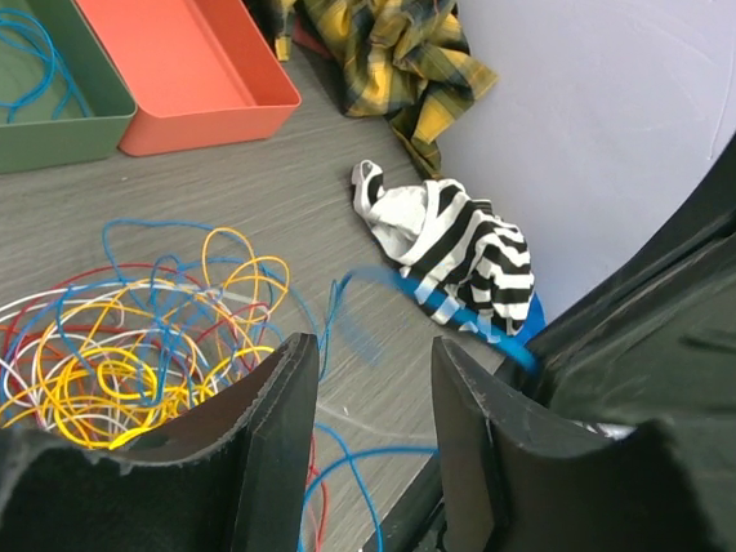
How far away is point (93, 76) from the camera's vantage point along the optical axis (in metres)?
0.416

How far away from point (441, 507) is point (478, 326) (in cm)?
21.3

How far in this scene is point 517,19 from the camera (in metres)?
0.651

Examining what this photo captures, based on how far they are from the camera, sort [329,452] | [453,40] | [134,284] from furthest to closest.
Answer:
[453,40] > [329,452] > [134,284]

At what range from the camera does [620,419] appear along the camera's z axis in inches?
4.35

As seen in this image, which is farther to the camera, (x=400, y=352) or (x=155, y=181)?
(x=400, y=352)

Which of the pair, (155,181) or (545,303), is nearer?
(155,181)

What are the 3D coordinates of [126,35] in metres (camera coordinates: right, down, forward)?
(-0.233, -0.233, 0.498)

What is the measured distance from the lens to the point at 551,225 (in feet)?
2.356

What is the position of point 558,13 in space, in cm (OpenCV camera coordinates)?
(23.7, -32.6, 62.2)

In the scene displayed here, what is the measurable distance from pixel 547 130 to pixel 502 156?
0.072 metres

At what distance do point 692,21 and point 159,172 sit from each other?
1.925 feet

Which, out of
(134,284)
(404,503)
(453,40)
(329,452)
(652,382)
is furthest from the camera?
(453,40)

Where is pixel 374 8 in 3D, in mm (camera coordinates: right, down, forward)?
(8, -317, 603)

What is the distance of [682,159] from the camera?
60.0cm

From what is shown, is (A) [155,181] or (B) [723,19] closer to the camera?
(A) [155,181]

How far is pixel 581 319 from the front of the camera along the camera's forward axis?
0.375 ft

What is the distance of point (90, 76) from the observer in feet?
1.372

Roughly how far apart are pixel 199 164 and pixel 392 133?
0.331m

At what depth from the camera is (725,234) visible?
118 millimetres

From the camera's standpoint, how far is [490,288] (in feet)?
1.850

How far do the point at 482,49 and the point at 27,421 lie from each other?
65.7 centimetres

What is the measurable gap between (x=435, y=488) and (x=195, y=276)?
313 mm
